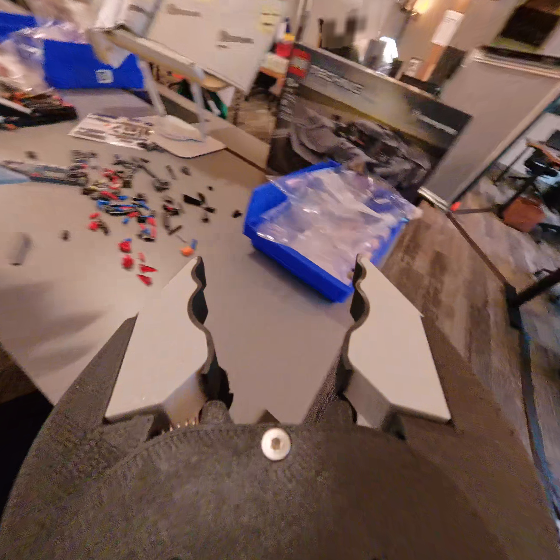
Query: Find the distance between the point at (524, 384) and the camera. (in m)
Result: 1.415m
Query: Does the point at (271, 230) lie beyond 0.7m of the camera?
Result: no
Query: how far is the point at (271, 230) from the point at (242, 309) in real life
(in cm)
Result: 13.4cm
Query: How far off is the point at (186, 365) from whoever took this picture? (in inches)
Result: 2.7in
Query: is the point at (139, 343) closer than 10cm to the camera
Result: yes
